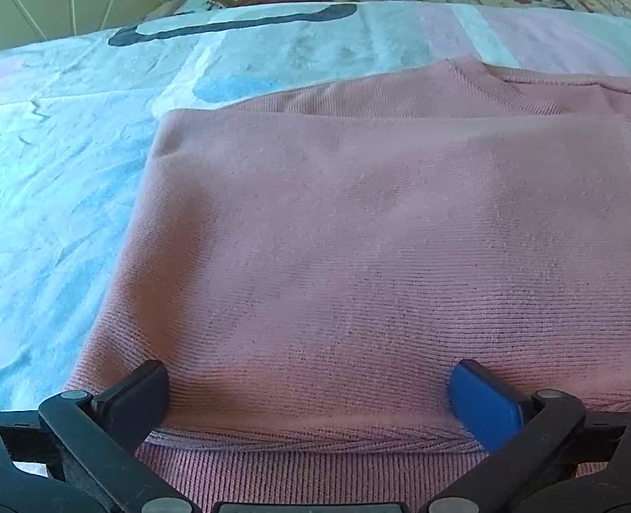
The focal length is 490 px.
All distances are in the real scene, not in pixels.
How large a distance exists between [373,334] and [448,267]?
37mm

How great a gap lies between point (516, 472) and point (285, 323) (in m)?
0.104

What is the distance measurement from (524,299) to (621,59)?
287 millimetres

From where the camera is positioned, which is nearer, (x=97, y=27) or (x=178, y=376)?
(x=178, y=376)

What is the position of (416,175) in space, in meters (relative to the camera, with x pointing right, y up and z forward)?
(0.043, 0.035, 0.206)

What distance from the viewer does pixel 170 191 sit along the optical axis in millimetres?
217

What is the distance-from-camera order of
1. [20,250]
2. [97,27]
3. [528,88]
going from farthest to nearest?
[97,27] → [528,88] → [20,250]

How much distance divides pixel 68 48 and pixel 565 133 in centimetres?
47.7

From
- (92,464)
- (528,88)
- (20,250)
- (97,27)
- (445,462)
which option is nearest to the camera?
(92,464)

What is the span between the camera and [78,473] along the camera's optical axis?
7.3 cm

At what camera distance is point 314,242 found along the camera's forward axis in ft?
0.624

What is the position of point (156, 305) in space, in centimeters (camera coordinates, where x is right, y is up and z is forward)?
(-5.6, -1.8, 16.7)

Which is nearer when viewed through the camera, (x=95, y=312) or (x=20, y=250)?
(x=95, y=312)

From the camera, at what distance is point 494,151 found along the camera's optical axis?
202 mm

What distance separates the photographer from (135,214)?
207 millimetres

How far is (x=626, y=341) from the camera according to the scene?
139mm

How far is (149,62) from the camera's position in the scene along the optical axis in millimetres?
368

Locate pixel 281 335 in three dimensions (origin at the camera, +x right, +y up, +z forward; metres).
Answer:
(-0.011, -0.026, 0.160)

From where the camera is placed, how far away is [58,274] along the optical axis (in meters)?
0.196

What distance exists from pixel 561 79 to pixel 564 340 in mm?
212

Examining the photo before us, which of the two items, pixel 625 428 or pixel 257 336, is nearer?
pixel 625 428

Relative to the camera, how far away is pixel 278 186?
21.7 cm

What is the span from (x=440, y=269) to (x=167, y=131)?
0.562ft
